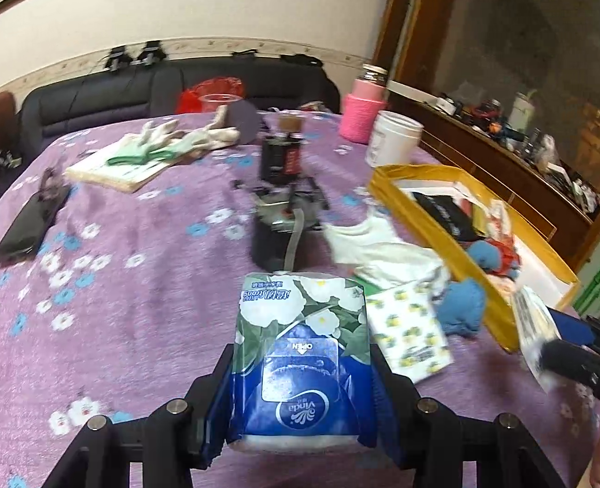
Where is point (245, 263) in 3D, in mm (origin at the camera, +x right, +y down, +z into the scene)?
(-51, 18, 260)

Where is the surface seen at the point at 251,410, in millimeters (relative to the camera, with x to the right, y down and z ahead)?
(-16, 55, 82)

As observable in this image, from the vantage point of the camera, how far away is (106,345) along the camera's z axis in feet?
0.549

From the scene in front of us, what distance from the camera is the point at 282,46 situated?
1.432 meters

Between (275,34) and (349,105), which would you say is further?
(275,34)

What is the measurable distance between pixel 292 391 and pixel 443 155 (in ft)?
4.124

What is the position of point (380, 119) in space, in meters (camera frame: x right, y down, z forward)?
(0.141, -0.225, 0.460)

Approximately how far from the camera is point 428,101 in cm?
116.2

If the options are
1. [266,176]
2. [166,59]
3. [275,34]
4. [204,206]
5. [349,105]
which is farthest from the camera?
[275,34]

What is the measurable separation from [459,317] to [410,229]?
0.159 metres

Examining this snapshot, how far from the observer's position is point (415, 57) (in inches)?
48.20

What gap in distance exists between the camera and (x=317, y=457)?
138 millimetres

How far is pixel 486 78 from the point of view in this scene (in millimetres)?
979

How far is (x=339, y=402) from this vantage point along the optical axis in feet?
0.275

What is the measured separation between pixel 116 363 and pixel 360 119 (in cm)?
60.1

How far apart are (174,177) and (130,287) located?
7.84 inches

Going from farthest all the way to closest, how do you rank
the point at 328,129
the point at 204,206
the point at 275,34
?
the point at 275,34
the point at 328,129
the point at 204,206

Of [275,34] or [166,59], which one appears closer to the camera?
[166,59]

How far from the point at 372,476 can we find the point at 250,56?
1755mm

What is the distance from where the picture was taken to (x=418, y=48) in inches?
46.81

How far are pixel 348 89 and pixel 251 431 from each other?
204.8 centimetres

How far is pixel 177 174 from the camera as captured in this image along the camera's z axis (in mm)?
370
